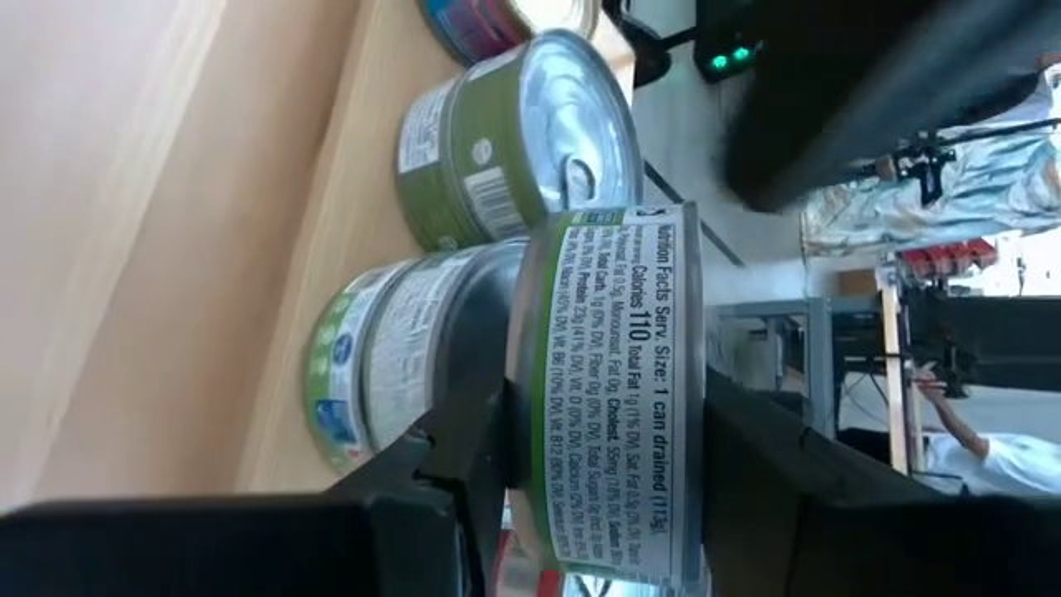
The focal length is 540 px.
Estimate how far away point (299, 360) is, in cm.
17.2
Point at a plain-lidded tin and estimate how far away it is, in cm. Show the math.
Location: (605, 329)
Edge pixels: (514, 397), (702, 397)
Span in pixels = 702 - 514 = 188 px
Actual span: about 3.2 cm
Distance from the camera = focal length * actual span / span in pixels = 540 * 3.2 / 188 = 9.2 cm
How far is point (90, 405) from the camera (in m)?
0.17
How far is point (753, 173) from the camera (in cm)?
8.8
